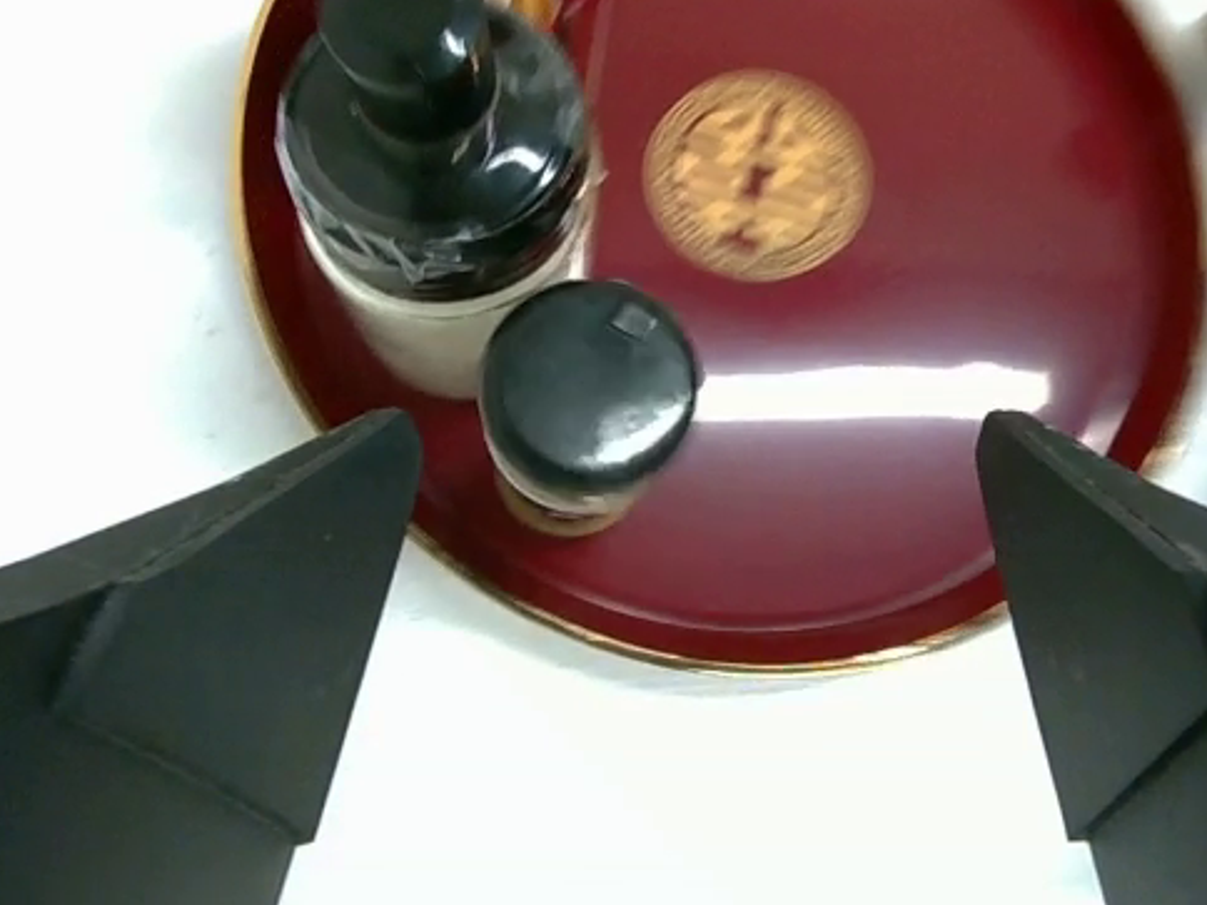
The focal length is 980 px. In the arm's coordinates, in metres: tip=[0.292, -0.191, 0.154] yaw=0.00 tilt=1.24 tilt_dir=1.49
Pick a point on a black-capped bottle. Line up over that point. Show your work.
Black-capped bottle: pixel (589, 367)
Going straight down, the gripper lands at: (657, 473)
Gap right in the image ≈ -0.014 m
Gap up in the image ≈ 0.019 m
Image right, in the arm's axes = (cos(yaw), sin(yaw)) = (cos(0.00), sin(0.00)) = (1.000, 0.000)
Image up, in the arm's axes = (-sin(yaw), cos(yaw)) = (0.000, 1.000)
Move = gap right × image right + gap up × image up = -0.014 × (1.000, 0.000) + 0.019 × (0.000, 1.000) = (-0.014, 0.019) m
Target = tip + move = (0.292, -0.191) + (-0.014, 0.019) = (0.278, -0.172) m
Length of the move = √((-0.014)² + 0.019²) = 0.024 m
Lined up to begin with (within 0.02 m)? 0.024 ≥ 0.02, so no
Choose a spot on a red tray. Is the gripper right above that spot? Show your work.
Red tray: pixel (968, 238)
Going straight down, the gripper lands at: (657, 473)
Gap right in the image ≈ 0.117 m
Gap up in the image ≈ 0.102 m
Image right, in the arm's axes = (cos(yaw), sin(yaw)) = (cos(0.00), sin(0.00)) = (1.000, 0.000)
Image up, in the arm's axes = (-sin(yaw), cos(yaw)) = (0.000, 1.000)
Move = gap right × image right + gap up × image up = 0.117 × (1.000, 0.000) + 0.102 × (0.000, 1.000) = (0.117, 0.102) m
Target = tip + move = (0.292, -0.191) + (0.117, 0.102) = (0.409, -0.089) m
Length of the move = √(0.117² + 0.102²) = 0.155 m
Lined up (within 0.02 m)? 0.155 ≥ 0.02, so no
